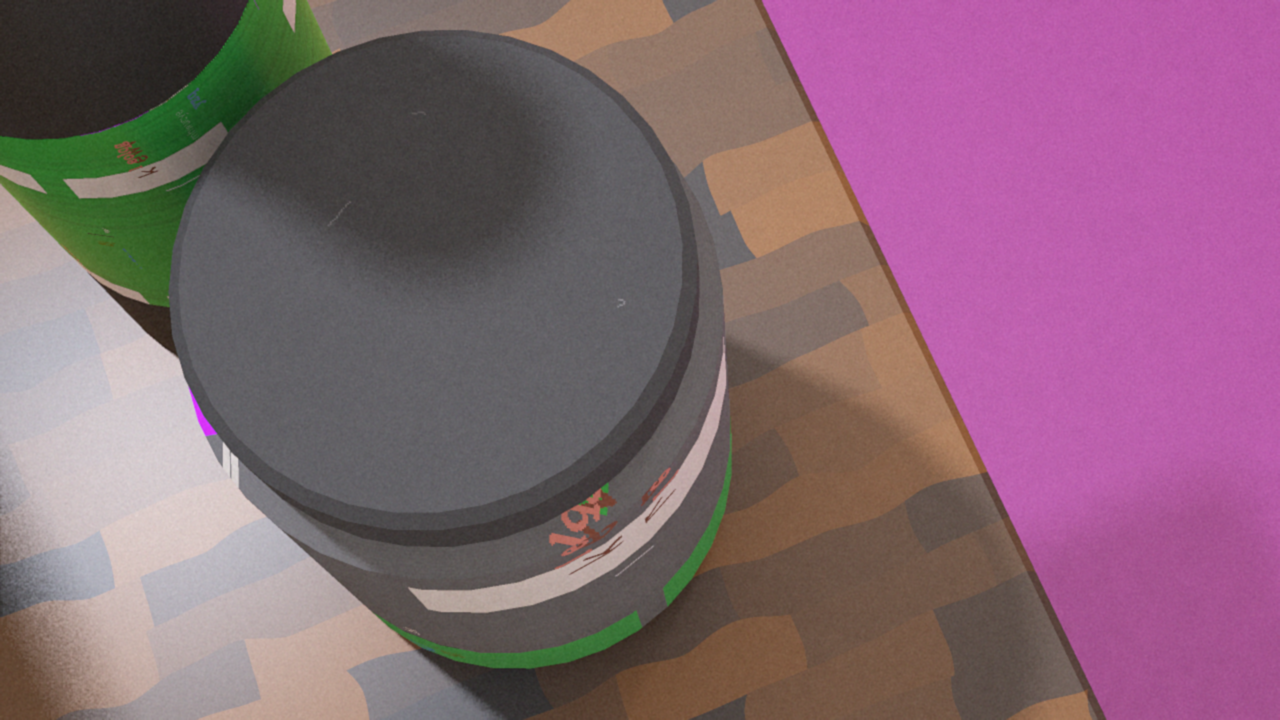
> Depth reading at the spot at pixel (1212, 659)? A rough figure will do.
108 centimeters
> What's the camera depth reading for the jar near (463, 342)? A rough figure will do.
27 centimeters
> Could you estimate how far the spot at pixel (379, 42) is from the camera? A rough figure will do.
28 centimeters
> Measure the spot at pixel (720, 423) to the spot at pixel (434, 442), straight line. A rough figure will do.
7 centimeters
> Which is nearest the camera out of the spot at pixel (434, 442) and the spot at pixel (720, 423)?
the spot at pixel (434, 442)
